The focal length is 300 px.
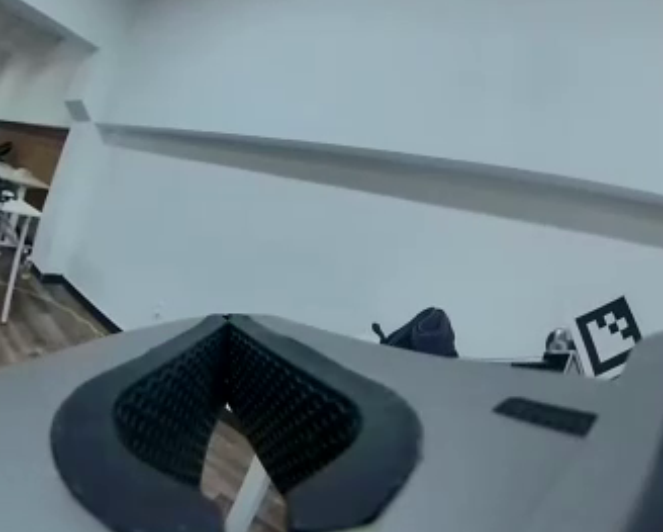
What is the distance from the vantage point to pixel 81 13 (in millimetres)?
1281

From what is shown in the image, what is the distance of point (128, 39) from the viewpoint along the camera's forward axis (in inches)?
67.15

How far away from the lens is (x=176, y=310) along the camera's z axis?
168.8 cm

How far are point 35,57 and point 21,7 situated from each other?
2.818 m

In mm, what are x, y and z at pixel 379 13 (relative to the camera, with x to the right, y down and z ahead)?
(326, -1179, 1208)

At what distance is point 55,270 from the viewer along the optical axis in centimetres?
193.6

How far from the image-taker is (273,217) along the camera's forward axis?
1.530m

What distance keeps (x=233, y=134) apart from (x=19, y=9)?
7.126 feet

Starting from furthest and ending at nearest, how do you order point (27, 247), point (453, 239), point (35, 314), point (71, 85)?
point (27, 247) → point (71, 85) → point (35, 314) → point (453, 239)

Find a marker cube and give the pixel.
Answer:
[609,334]

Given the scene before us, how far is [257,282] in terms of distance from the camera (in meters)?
1.553

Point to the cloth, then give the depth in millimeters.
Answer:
(419, 330), 297 millimeters

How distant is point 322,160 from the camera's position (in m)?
1.463

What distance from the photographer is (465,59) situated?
113.4 centimetres

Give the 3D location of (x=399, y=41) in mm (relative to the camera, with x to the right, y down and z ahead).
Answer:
(382, -976, 1197)

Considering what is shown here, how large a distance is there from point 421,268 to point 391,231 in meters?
0.197

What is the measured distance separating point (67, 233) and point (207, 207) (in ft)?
4.836

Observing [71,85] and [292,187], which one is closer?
[292,187]

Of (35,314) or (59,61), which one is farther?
(59,61)
